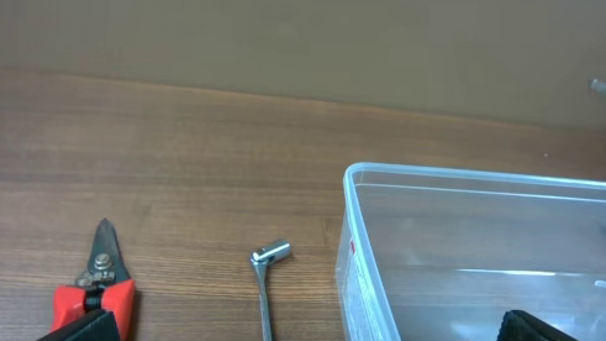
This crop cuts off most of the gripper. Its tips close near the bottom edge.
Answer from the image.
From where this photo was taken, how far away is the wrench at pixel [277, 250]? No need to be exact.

327 mm

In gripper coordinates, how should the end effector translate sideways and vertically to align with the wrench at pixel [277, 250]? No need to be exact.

left 28 mm, then down 117 mm

